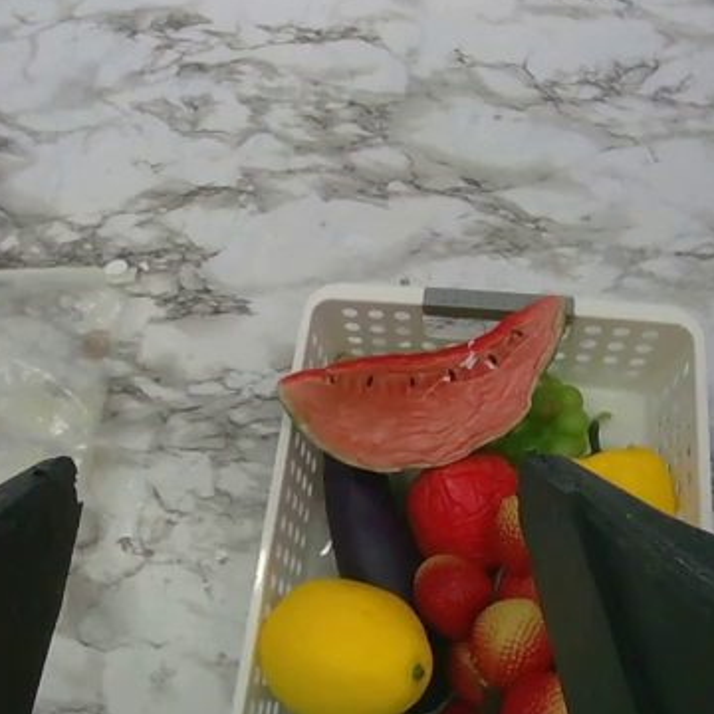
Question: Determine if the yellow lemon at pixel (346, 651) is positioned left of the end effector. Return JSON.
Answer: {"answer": false}

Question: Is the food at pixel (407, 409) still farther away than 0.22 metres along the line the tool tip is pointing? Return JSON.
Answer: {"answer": false}

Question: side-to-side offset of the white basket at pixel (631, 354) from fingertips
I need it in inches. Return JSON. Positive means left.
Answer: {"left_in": -6.9}

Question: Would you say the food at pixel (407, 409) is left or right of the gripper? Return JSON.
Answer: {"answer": "right"}

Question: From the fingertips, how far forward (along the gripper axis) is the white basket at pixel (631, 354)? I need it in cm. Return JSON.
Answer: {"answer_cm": 20.7}

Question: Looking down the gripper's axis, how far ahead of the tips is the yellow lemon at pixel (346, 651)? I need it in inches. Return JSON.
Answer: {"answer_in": 1.7}

